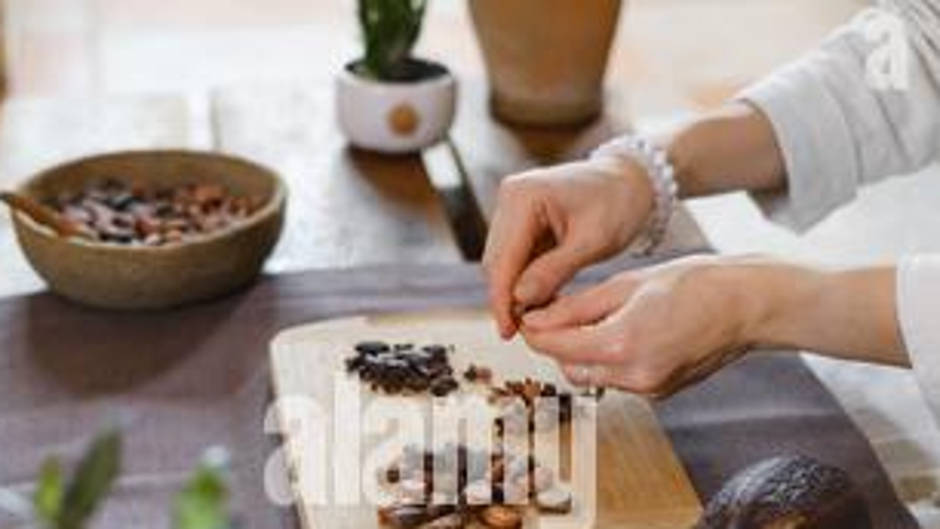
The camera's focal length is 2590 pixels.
1. Estimate depth: the bowl of cacao beans near (148, 226).
A. 1.72 m B. 1.07 m
A
2. Give me the direct distance from the bowl of cacao beans near (148, 226) to the white beaded bracelet near (658, 186).
A. 0.34 m B. 0.52 m C. 0.82 m
A
3. how far away is the white beaded bracelet from the camera in this shot
A. 1.66 m B. 2.84 m
A
4. Depth to the spot at pixel (170, 441), please.
A. 0.86 m B. 1.53 m
B
5. Tell me the distance from the viewpoint to the spot at pixel (44, 321).
A. 0.39 m B. 0.81 m C. 1.67 m
C
6. the camera and the spot at pixel (609, 450) more than 2 m apart?
A. Yes B. No
B
7. If I'm looking through this camera, how far away is the spot at pixel (474, 481)?
A. 2.97 m B. 1.44 m
B
